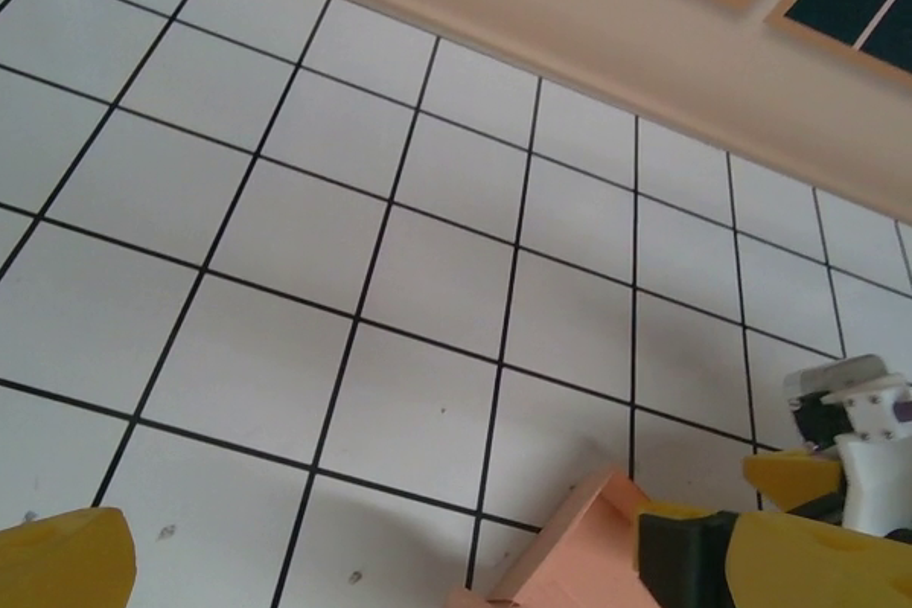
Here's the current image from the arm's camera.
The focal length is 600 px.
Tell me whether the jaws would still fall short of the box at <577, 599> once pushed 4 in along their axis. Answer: Yes.
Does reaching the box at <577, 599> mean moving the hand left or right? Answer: Going by the photo, right.
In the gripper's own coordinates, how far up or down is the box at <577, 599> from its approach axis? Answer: You'd move 8.8 in down.
